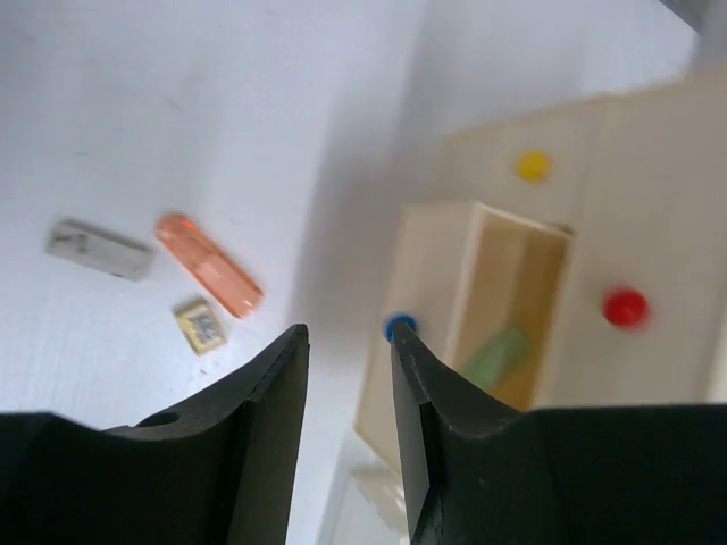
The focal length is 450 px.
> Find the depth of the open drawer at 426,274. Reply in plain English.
24.8 cm, roughly.
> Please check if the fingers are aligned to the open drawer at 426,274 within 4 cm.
no
